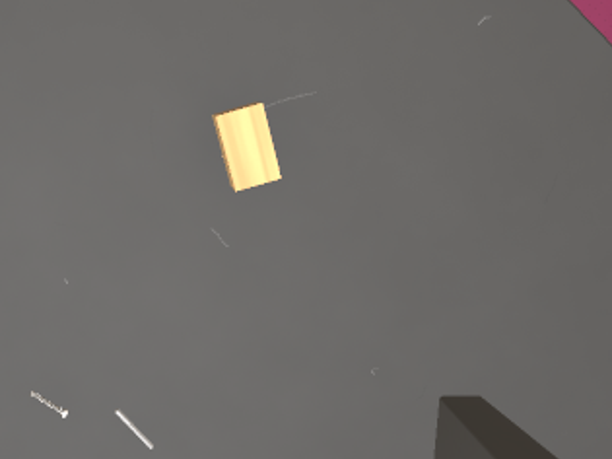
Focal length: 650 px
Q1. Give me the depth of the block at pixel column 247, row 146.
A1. 326 mm

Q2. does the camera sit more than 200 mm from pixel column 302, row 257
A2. Yes

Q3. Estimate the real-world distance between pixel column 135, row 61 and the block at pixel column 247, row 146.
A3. 73 mm

